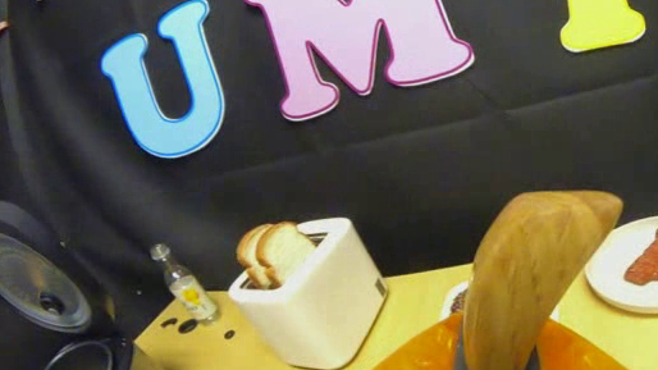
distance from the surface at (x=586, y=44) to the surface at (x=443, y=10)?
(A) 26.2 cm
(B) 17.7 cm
A

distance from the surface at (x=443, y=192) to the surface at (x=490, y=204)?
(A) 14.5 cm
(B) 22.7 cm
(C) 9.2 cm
C

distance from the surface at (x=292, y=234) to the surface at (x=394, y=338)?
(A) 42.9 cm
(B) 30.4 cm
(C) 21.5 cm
C

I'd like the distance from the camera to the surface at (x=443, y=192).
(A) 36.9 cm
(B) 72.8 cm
B

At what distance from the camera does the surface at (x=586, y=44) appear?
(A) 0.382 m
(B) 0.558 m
B

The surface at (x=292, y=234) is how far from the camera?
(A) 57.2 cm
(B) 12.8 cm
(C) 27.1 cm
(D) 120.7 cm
A

